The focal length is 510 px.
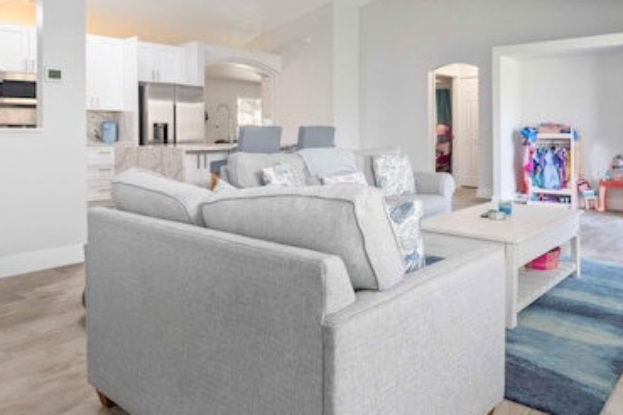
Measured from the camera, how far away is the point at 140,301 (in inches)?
69.1

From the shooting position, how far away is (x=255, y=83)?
10.9 metres

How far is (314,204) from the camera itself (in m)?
1.38

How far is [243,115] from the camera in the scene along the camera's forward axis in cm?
1097

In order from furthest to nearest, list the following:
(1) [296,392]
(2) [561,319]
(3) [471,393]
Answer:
(2) [561,319], (3) [471,393], (1) [296,392]

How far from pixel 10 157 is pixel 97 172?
2897mm

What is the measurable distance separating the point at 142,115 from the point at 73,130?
124 inches

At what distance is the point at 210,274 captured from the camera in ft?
4.79

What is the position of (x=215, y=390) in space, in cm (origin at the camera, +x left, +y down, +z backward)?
(25, 49, -149)

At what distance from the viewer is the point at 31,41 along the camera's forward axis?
6.09 m

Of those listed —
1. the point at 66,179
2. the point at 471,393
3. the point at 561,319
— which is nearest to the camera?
the point at 471,393

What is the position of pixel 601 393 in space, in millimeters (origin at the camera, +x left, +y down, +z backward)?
(-1161, 739, -2011)

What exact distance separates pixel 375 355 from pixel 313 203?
0.41m

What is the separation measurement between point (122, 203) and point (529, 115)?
6.22 metres

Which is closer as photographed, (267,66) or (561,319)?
(561,319)

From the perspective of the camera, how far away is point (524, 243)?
2682mm

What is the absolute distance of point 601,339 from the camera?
8.15 feet

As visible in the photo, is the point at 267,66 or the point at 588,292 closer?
the point at 588,292

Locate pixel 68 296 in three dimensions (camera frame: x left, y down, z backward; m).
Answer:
(1.49, 0.53, -3.46)

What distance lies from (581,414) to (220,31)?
26.6ft

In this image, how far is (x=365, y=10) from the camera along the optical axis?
827 cm

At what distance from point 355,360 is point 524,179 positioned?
627cm
